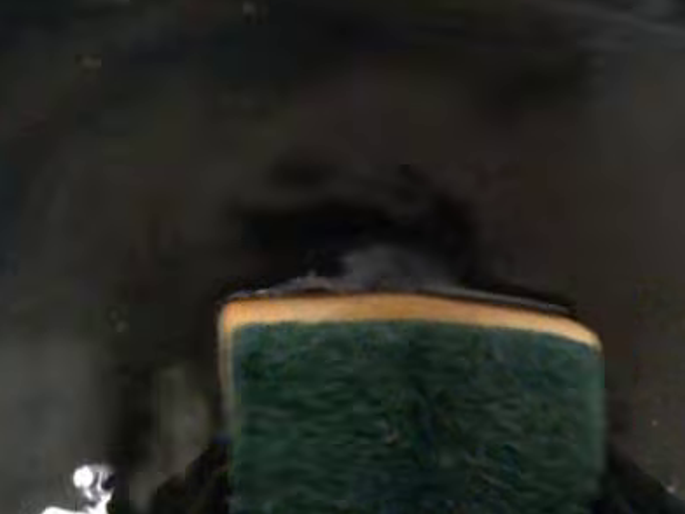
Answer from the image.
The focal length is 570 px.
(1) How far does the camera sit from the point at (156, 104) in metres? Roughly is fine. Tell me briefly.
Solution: Somewhere near 0.10 meters.
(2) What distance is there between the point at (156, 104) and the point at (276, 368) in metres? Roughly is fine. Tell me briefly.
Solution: Straight line: 0.05 meters.
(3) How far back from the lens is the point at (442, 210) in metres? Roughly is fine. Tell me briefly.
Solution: Its depth is about 0.10 meters.
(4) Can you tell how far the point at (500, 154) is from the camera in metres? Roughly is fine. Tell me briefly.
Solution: I'd estimate 0.10 meters.
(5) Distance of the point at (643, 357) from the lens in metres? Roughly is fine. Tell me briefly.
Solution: Depth: 0.10 meters.
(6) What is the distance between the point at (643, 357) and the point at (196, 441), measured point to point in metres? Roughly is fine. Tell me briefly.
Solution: Best guess: 0.08 meters.
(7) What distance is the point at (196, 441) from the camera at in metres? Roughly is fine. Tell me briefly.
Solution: About 0.10 meters from the camera.
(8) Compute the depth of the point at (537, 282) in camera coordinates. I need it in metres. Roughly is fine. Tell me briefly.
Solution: Maybe 0.10 meters.
